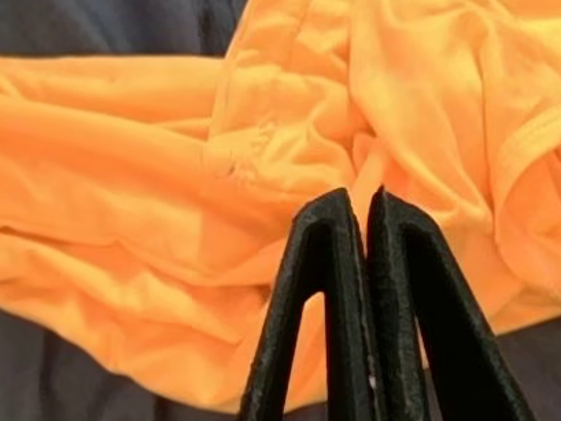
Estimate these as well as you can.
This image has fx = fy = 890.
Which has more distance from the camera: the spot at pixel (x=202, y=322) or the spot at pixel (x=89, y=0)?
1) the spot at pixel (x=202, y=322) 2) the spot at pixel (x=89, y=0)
2)

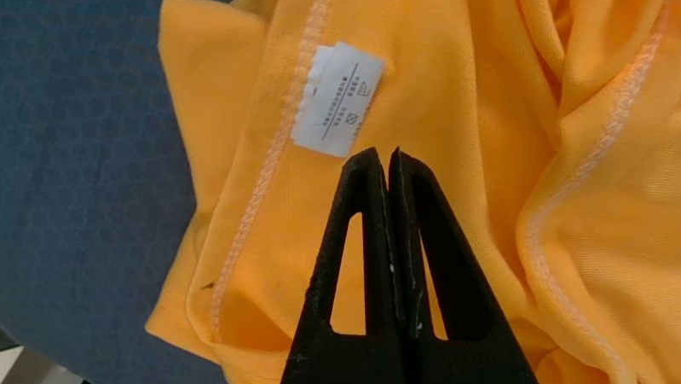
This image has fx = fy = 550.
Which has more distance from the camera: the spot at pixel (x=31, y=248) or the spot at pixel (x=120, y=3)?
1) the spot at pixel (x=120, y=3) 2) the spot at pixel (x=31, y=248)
2)

